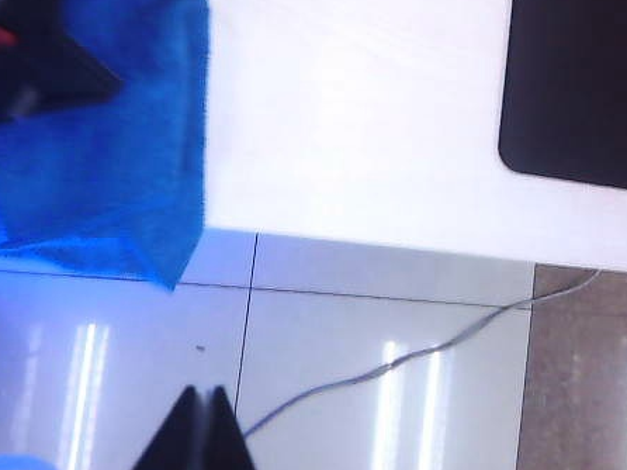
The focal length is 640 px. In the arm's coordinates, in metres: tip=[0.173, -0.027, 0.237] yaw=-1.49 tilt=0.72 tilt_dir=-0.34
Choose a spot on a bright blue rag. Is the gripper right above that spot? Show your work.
Bright blue rag: at (83, 189)
Where the gripper would land: (94, 263)
Gap right in the image ≈ -0.007 m
Gap up in the image ≈ 0.034 m
Image right, in the arm's axes = (cos(yaw), sin(yaw)) = (cos(-1.49), sin(-1.49)) = (0.081, -0.997)
Image up, in the arm's axes = (-sin(yaw), cos(yaw)) = (0.997, 0.081)
Move = gap right × image right + gap up × image up = -0.007 × (0.081, -0.997) + 0.034 × (0.997, 0.081) = (0.033, 0.010) m
New position = tip + move = (0.173, -0.027) + (0.033, 0.010) = (0.206, -0.017) m
Distance to move = √(0.033² + 0.010²) = 0.034 m
Lined up (within 0.02 m)? 0.034 ≥ 0.02, so no
